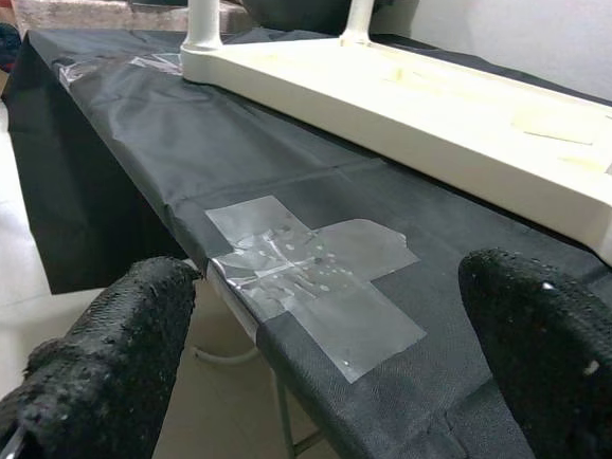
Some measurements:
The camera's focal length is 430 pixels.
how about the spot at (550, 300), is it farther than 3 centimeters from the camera Yep
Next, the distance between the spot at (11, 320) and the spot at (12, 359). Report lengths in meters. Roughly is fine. Around 0.13 meters.
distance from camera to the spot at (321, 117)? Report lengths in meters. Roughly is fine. The spot at (321, 117) sits about 0.45 meters away.
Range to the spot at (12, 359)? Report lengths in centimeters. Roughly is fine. Estimated at 95 centimeters.
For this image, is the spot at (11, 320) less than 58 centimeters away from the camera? Nope
